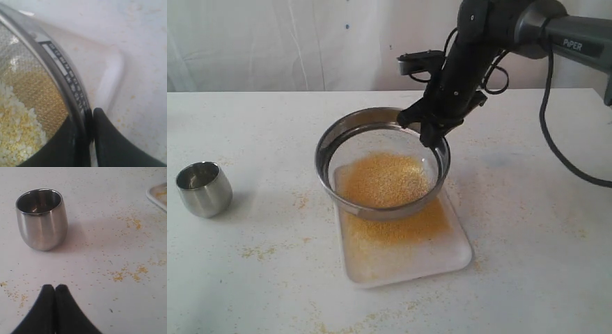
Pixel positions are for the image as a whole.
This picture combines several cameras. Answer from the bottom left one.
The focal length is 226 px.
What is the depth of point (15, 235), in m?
0.390
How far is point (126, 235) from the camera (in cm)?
35.9
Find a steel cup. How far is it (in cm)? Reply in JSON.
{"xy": [41, 218], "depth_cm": 30.4}
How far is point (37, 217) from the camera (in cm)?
30.2
